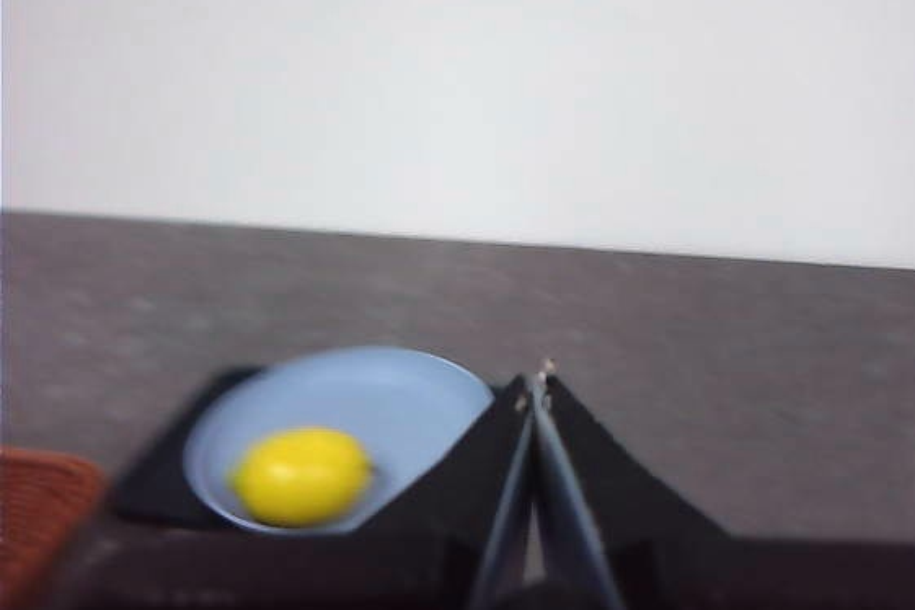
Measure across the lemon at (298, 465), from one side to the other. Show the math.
Actual size ≈ 5.6 cm
Opposite edges: (288, 431), (315, 524)
Apparent size = sqrt((315 - 288)^2 + (524 - 431)^2) = 97 px
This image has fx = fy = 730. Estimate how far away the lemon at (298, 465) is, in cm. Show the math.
Depth = focal length * actual size / apparent size = 730 * 5.6 / 97 = 42.1 cm
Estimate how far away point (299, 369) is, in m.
0.562
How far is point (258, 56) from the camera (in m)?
0.794
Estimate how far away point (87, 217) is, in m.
0.891
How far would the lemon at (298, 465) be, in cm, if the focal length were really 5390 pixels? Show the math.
Depth = focal length * actual size / apparent size = 5390 * 5.6 / 97 = 311.2 cm
